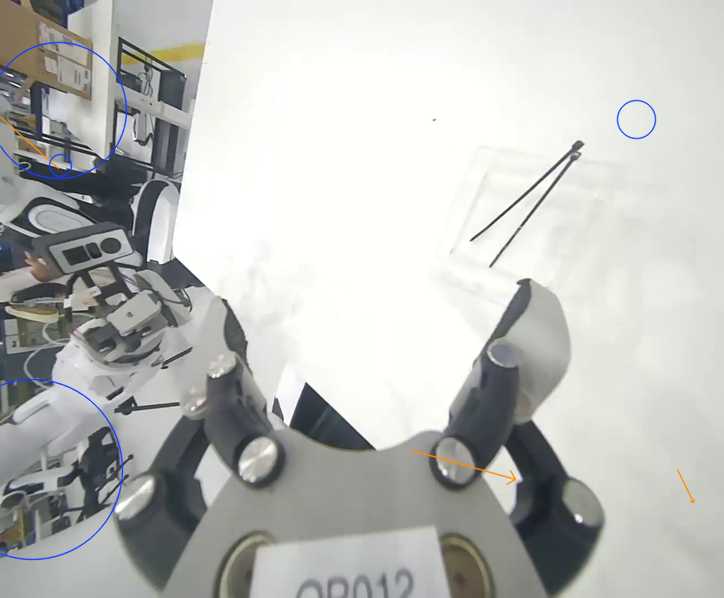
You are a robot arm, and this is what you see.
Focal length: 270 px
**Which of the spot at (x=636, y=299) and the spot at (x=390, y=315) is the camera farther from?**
the spot at (x=390, y=315)

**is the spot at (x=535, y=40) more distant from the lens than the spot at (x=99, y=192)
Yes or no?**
no

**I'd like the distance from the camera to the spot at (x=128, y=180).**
The camera is 2026 millimeters from the spot at (x=128, y=180).

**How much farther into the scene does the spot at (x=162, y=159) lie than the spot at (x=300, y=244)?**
1628 millimeters farther.

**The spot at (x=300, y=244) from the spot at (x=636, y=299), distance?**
Just about 348 millimeters.

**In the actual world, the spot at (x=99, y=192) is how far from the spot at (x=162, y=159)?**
Somewhere around 499 millimeters.

